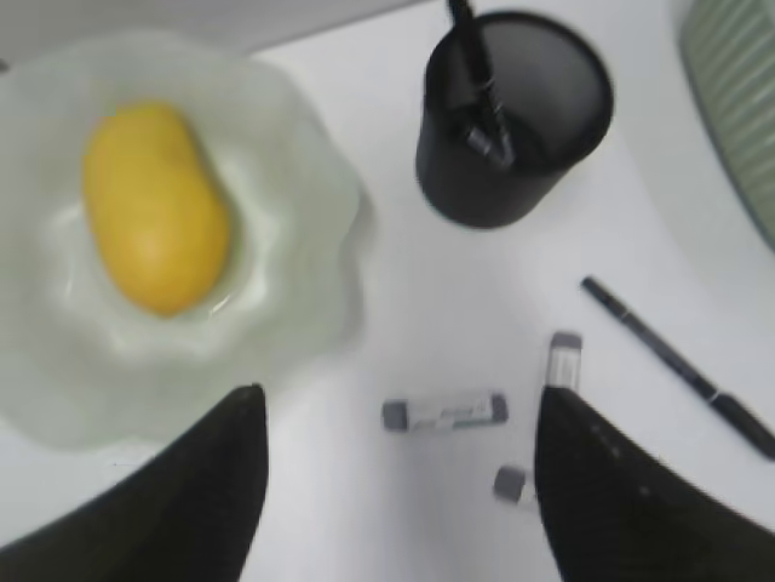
The estimated length of the small grey-and-white rectangular eraser at pixel [445, 414] is 0.067 meters.
From the image, the width of the small grey-and-white rectangular eraser at pixel [445, 414] is estimated at 0.018 meters.
The depth of the small grey-and-white rectangular eraser at pixel [445, 414] is 0.318 meters.
